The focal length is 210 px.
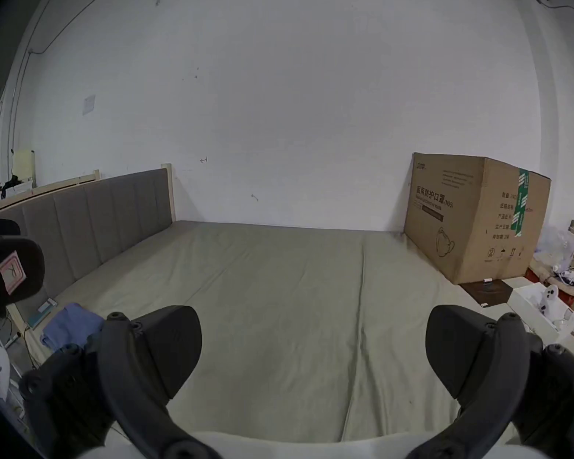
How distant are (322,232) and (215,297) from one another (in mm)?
696

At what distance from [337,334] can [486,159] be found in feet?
2.387

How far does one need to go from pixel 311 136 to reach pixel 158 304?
1036 millimetres

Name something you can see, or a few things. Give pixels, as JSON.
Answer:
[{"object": "blue shirt", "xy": [70, 323]}]

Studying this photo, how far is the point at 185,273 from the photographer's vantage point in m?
0.720

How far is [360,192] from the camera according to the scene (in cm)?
112.2

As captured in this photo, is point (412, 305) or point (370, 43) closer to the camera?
point (412, 305)

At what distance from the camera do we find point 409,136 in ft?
3.149

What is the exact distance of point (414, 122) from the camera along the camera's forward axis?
3.033 ft

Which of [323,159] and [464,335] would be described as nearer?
[464,335]

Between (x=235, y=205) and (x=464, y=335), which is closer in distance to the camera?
(x=464, y=335)

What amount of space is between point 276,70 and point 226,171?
0.653 meters

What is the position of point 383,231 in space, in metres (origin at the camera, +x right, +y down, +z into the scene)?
(0.567, 0.021, 1.146)

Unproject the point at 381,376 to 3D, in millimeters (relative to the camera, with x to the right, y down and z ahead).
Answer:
(186, 315, 339)

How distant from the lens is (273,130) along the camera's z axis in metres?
1.066

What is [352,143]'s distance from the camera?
1.033 metres

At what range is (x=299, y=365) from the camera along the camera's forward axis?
1.295ft

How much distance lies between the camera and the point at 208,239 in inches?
40.26
